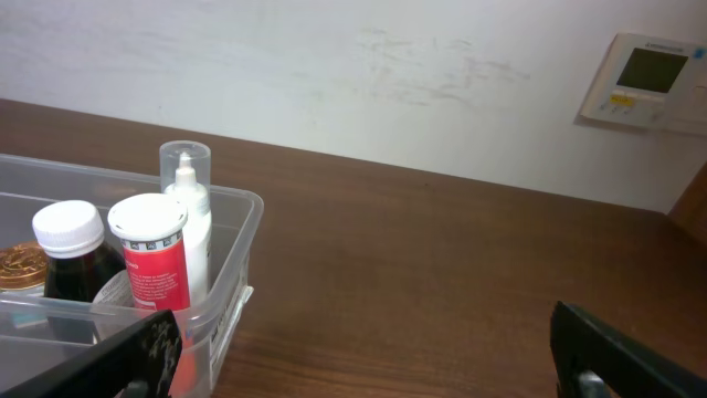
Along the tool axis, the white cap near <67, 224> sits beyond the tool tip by 3.8 in.
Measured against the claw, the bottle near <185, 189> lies left.
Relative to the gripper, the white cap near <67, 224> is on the left.
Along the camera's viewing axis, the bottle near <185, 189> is 8.8 in out.
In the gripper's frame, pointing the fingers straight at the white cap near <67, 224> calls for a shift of 6.0 in to the left and 0.9 in down.
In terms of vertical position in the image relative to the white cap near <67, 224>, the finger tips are further down.
